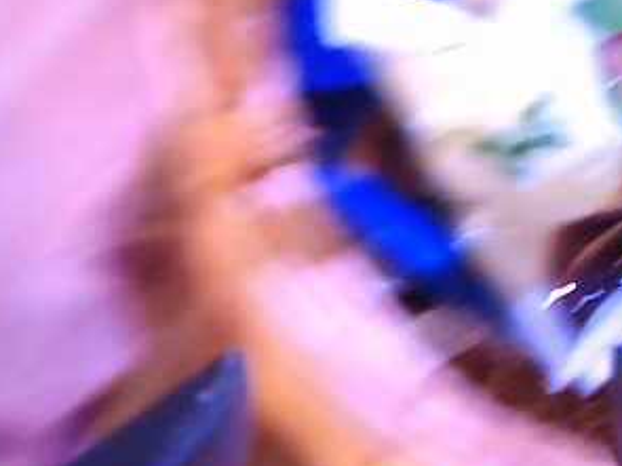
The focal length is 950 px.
Which has the larger depth value, the point at (277, 348) or the point at (28, 370)? The point at (28, 370).
The point at (620, 323) is how far from the point at (277, 348), in m? 0.097m.
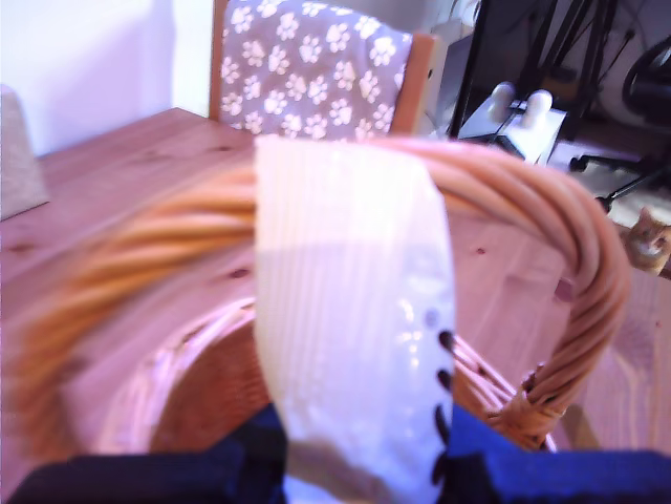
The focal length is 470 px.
Which has the larger depth value, the point at (501, 175) or the point at (48, 187)? The point at (48, 187).
The point at (133, 395) is how far from the point at (501, 175), in m? 0.188m.
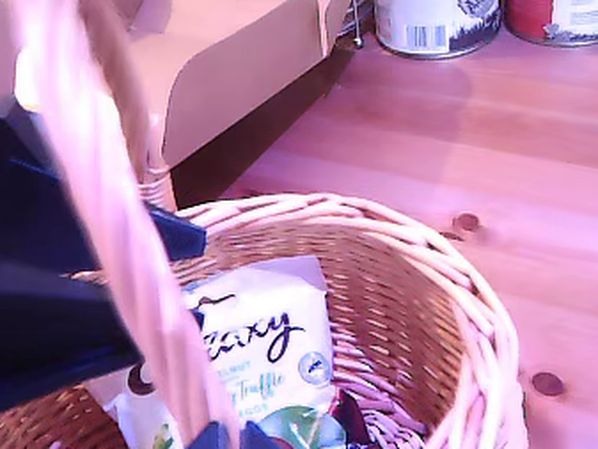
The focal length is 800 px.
Which has the larger depth value, the point at (584, 52) or the point at (38, 315)? The point at (584, 52).
The point at (181, 235) is how far from the point at (432, 391), in m? 0.142m.
